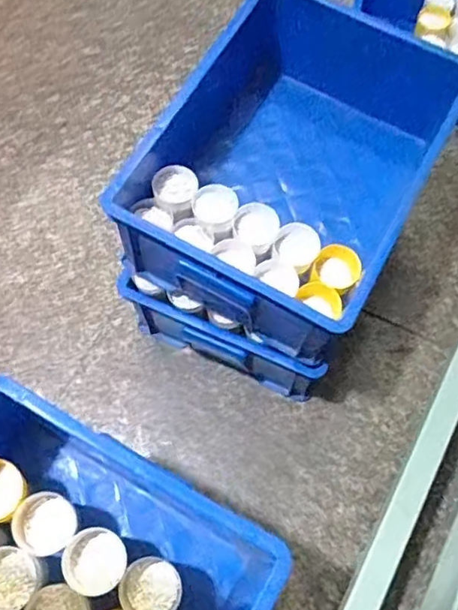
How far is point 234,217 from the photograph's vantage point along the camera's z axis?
82.8 centimetres

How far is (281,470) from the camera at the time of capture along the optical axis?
0.966 meters

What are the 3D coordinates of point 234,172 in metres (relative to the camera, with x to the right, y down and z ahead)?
(0.009, -0.210, 0.954)

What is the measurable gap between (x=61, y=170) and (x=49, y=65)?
0.269 metres

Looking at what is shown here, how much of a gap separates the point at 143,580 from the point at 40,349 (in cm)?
54.0

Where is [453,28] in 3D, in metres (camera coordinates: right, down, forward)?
(0.456, -0.561, 1.245)

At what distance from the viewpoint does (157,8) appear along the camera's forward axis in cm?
134.5

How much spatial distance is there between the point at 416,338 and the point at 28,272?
717mm

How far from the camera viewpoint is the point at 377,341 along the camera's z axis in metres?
1.059

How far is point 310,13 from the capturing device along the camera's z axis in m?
0.909

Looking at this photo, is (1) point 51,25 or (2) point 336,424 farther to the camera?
(1) point 51,25

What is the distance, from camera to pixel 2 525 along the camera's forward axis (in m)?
0.614

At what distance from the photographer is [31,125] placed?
122.3 cm

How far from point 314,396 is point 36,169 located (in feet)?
2.291

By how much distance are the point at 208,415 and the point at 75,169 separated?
56.5cm

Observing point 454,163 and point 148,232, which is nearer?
point 148,232

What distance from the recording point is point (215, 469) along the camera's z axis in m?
0.959

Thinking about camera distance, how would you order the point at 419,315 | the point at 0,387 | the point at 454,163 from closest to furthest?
the point at 0,387, the point at 419,315, the point at 454,163

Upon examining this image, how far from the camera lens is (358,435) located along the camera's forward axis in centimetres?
98.4

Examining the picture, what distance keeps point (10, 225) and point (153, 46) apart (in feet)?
1.664

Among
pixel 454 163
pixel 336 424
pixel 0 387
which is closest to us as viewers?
pixel 0 387

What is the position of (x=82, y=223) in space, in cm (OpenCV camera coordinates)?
(-28.0, -15.5, 114.4)

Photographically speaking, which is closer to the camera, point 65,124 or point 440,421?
point 440,421
